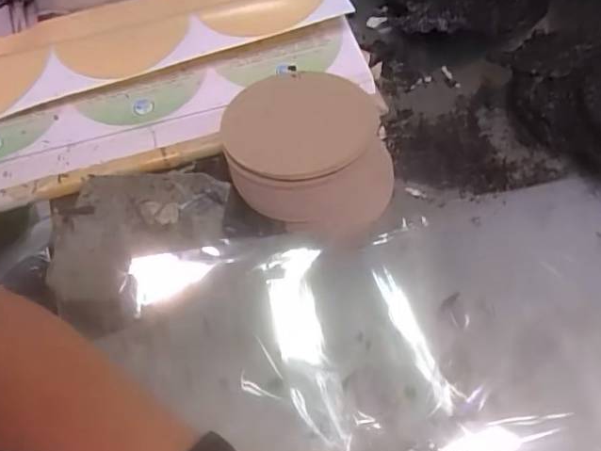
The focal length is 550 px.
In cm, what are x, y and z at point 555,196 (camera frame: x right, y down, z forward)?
(23.9, -2.8, 51.5)

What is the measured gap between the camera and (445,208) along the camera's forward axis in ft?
1.681

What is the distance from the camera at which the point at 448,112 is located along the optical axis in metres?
0.617

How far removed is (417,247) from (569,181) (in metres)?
0.176

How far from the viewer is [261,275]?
0.469 meters

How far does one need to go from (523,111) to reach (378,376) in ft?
1.097

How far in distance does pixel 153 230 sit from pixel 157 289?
0.207 feet

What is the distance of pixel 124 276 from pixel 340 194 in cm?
20.0

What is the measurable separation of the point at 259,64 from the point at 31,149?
25.8cm

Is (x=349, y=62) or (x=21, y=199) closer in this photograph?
(x=21, y=199)

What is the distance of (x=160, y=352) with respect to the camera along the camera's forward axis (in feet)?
1.463

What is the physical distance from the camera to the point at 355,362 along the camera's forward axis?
0.430 m

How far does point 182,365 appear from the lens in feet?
1.441

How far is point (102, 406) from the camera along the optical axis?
10.44 inches

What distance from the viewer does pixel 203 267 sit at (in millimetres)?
480

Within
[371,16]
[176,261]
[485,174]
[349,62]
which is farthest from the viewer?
[371,16]

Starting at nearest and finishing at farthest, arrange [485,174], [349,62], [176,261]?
1. [176,261]
2. [485,174]
3. [349,62]

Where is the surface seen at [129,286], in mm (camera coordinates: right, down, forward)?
(-146, 52, 475)

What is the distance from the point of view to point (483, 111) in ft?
1.994

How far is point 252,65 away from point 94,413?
1.474 feet

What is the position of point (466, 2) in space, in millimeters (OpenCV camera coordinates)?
(204, -273, 669)

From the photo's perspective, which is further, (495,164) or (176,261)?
(495,164)

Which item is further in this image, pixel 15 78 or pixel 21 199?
pixel 15 78
